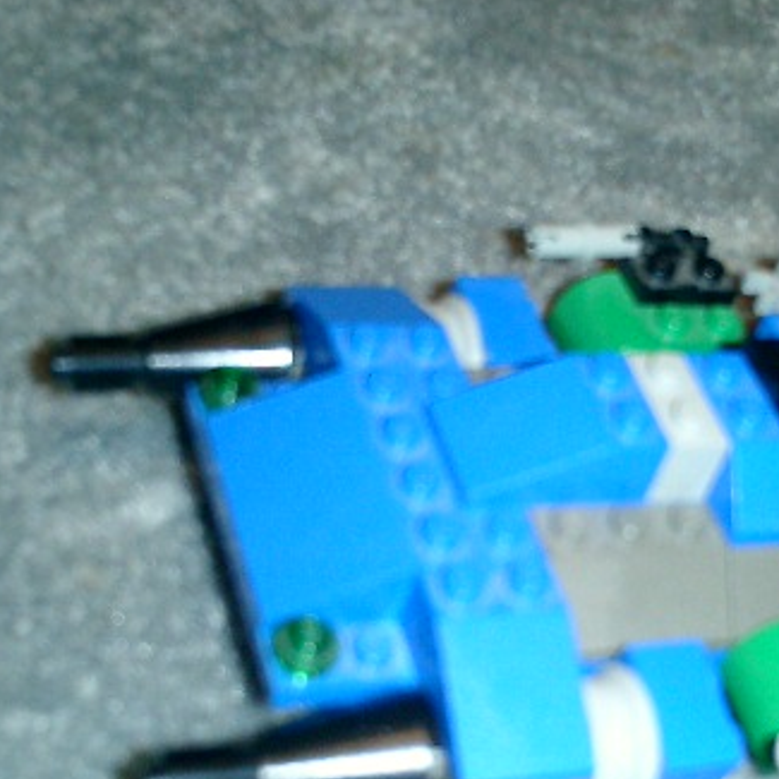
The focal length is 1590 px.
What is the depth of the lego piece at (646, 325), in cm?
23.3
